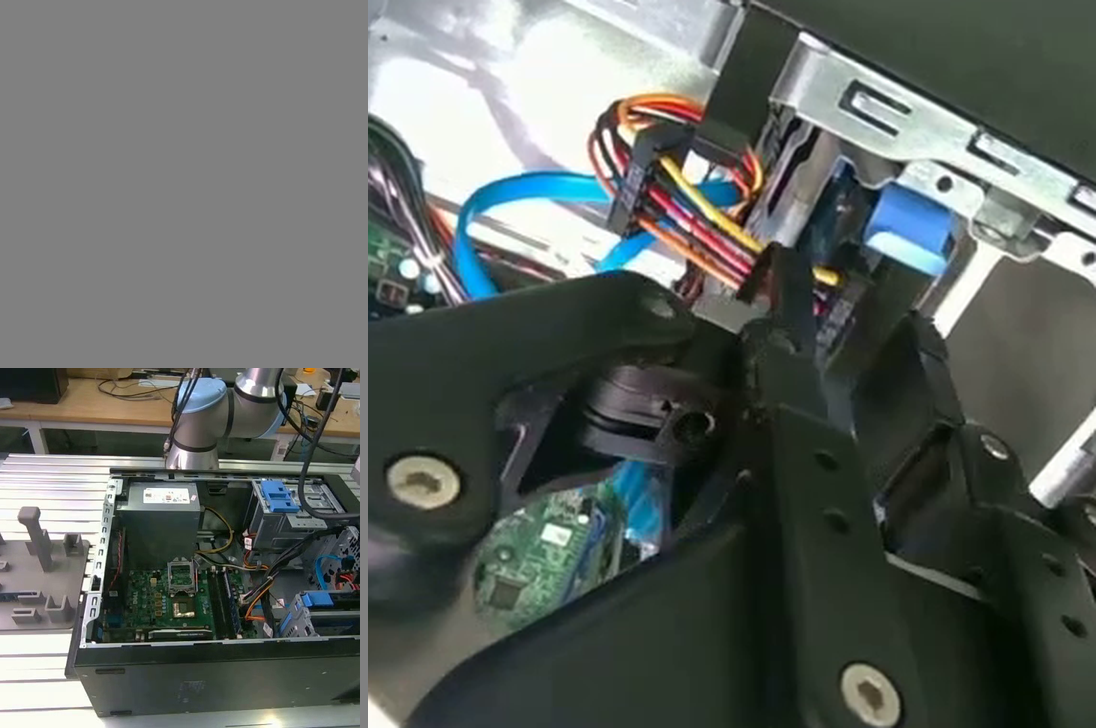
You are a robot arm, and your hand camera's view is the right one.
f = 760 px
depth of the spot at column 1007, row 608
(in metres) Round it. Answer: roughly 0.08 m
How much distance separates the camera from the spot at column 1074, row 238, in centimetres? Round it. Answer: roughly 15 cm
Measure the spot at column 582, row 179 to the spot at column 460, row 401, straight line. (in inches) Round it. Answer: roughly 5 in
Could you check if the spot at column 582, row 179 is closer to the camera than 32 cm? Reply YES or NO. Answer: YES
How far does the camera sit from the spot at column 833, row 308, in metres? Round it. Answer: roughly 0.15 m
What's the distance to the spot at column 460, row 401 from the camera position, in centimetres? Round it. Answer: roughly 8 cm
